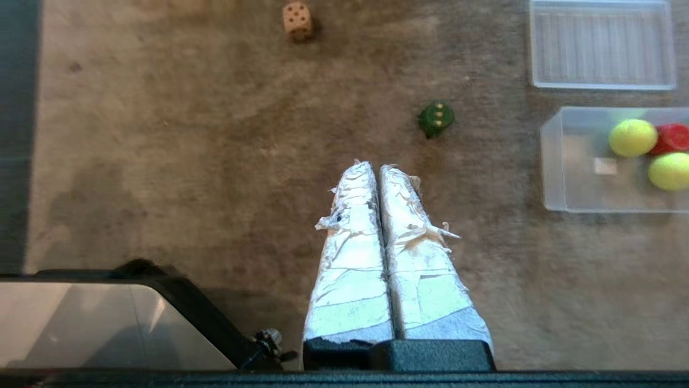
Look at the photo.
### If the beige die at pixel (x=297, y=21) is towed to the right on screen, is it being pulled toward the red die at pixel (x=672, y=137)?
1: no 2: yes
2

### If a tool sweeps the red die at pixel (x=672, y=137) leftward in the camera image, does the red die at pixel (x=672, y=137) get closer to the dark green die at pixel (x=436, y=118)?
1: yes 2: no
1

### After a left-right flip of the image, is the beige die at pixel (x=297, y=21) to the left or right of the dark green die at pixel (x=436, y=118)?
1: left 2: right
2

